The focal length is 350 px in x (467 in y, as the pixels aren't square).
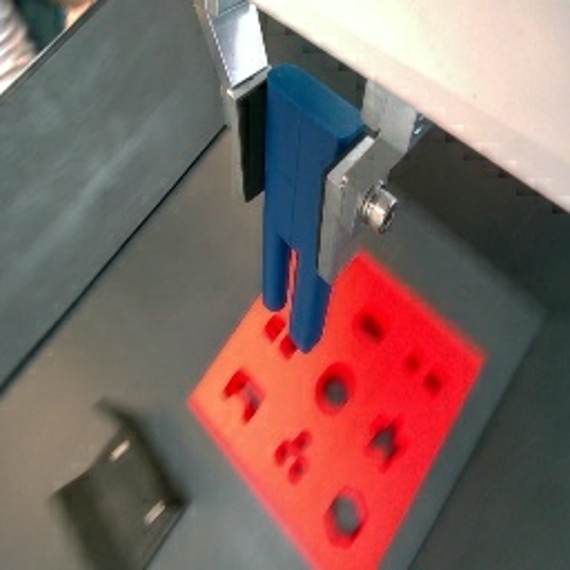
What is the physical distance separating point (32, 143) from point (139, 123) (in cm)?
14.4

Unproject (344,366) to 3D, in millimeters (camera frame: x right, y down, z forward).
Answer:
(73, 68, 389)

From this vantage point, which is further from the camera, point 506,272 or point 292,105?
point 506,272

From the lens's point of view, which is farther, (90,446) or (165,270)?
(165,270)

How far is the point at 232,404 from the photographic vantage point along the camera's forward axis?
1.286 feet

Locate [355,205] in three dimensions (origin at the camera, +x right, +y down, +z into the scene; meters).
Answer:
(0.023, -0.018, 0.104)

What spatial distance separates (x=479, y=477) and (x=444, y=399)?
0.238 feet

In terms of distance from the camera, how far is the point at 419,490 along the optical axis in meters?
0.38

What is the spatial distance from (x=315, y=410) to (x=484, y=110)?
0.34m

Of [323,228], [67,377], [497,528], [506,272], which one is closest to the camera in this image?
[323,228]

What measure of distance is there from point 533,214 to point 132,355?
1.665 feet

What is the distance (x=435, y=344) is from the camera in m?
0.38

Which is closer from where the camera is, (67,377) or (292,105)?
(292,105)

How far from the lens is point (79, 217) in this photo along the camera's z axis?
0.51 meters

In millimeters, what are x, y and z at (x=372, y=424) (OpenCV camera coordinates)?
(99, 110, 364)

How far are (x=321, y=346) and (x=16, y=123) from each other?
0.47 meters

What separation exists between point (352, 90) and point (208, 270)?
275mm

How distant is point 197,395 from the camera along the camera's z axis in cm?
40.1

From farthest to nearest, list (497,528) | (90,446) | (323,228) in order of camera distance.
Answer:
(90,446)
(497,528)
(323,228)

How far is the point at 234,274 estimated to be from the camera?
1.633 feet

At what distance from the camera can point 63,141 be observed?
49.3 centimetres

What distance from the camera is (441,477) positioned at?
0.38m

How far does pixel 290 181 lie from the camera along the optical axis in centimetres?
13.7
